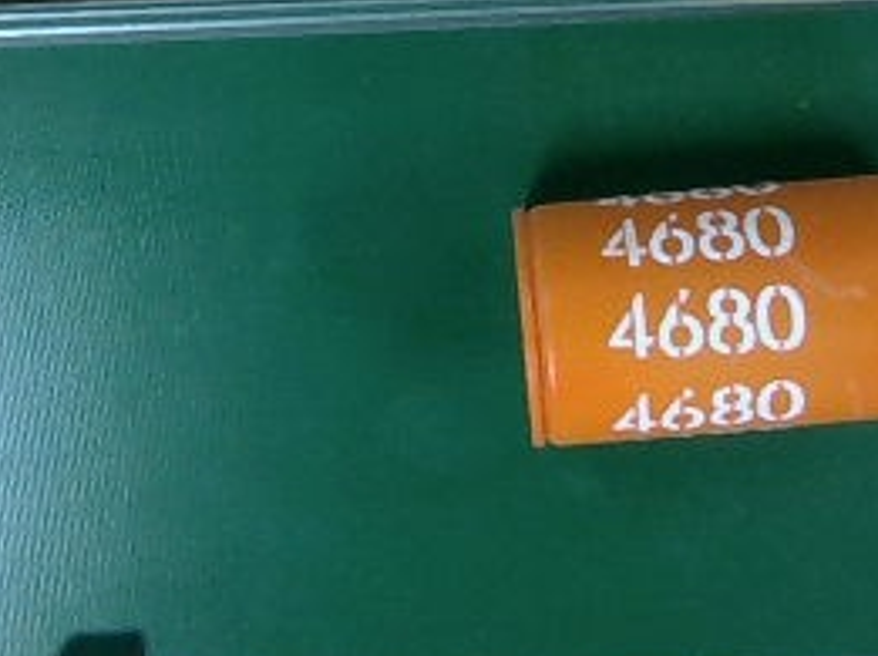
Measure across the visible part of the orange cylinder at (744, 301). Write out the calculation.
Actual size ≈ 4.6 cm
Edges: (733, 185), (756, 429)
Size in pixels = √((756 - 733)² + (429 - 185)²) = 245 px
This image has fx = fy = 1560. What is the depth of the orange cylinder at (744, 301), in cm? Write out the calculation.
Distance = focal length · actual size / size in pixels = 1560 · 4.6 / 245 = 29.3 cm
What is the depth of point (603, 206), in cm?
29.6
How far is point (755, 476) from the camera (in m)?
0.33
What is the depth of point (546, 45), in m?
0.30
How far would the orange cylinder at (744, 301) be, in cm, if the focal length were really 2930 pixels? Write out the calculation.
Distance = focal length · actual size / size in pixels = 2930 · 4.6 / 245 = 55.0 cm
